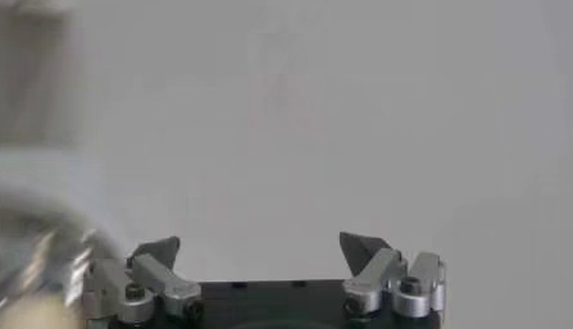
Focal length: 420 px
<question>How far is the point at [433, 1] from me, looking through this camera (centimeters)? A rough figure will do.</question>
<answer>I'd estimate 39 cm.</answer>
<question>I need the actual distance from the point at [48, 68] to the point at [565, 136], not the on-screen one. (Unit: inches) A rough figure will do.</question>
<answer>Approximately 39 in.</answer>
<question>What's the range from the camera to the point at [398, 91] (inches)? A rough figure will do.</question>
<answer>Depth: 17 in.</answer>
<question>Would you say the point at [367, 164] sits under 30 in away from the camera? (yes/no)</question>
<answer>Yes.</answer>
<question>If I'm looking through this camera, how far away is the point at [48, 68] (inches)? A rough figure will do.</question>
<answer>The depth is 36 in.</answer>
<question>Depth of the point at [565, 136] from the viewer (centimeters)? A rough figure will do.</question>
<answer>I'd estimate 34 cm.</answer>
